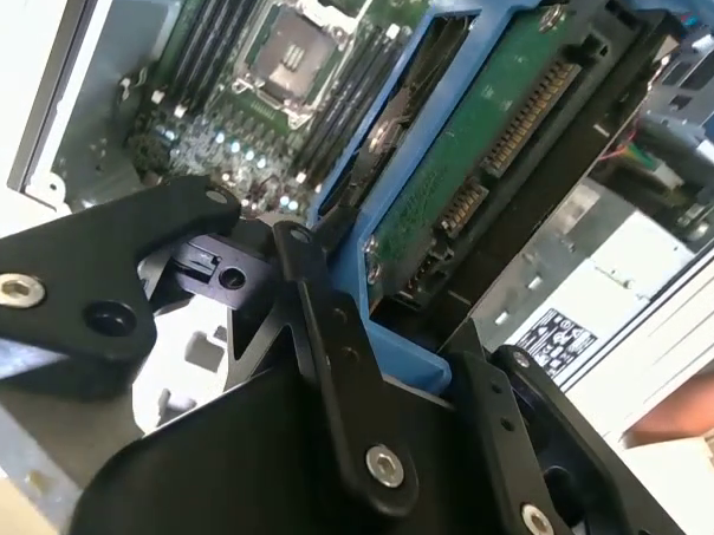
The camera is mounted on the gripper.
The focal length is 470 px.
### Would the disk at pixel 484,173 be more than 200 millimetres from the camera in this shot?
No

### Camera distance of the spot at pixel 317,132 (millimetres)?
425 millimetres

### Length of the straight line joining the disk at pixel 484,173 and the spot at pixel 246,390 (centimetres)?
7.1 centimetres

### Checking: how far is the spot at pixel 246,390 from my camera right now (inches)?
3.0 inches

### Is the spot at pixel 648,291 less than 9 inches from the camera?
No

